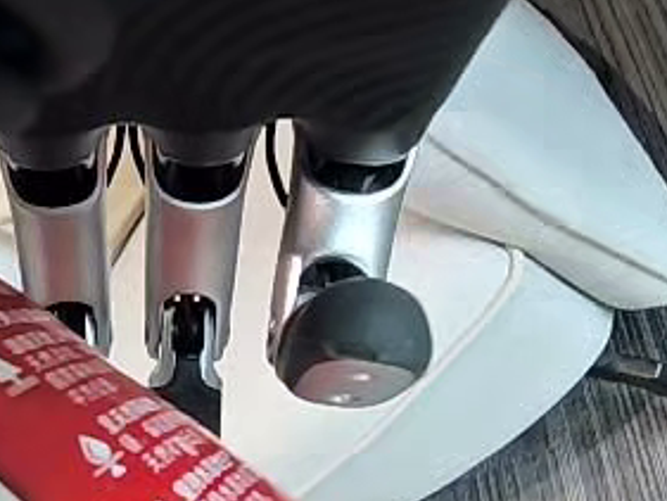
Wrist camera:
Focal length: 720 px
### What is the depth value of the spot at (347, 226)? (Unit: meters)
0.124

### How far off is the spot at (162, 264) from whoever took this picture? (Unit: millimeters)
135

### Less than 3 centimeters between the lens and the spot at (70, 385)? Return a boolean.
False

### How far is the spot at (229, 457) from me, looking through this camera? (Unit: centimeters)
8.3

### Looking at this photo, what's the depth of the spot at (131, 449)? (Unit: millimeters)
76

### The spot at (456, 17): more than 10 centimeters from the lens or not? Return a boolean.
False

